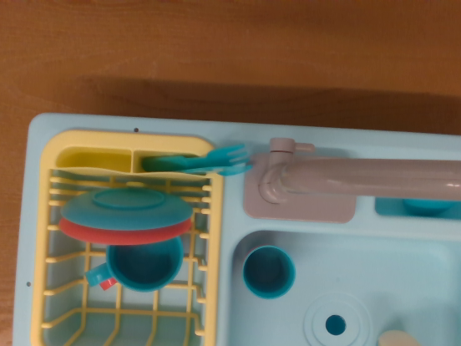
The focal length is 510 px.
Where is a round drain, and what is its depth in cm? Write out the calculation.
Pixel: (336, 319)
Edge pixels: (304, 325), (369, 325)
Size in the image = 369 - 304 = 65 px
True size ~ 5.8 cm
Distance = focal length * true size / size in the image = 510 * 5.8 / 65 = 45.5 cm
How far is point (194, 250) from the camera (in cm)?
45.0
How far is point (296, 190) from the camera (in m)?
0.262
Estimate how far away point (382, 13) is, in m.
0.491
